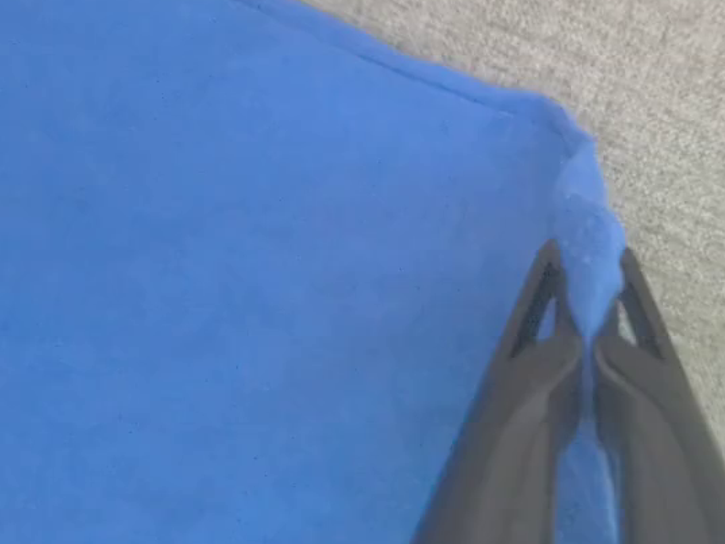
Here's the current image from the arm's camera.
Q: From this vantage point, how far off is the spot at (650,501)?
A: 6.1 centimeters
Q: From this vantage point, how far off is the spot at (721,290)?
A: 10.4 centimeters
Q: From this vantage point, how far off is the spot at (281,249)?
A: 12.5 centimeters
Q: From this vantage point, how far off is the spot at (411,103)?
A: 11.5 centimeters
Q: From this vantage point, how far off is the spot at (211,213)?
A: 12.8 centimeters
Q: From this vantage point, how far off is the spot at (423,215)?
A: 11.7 centimeters
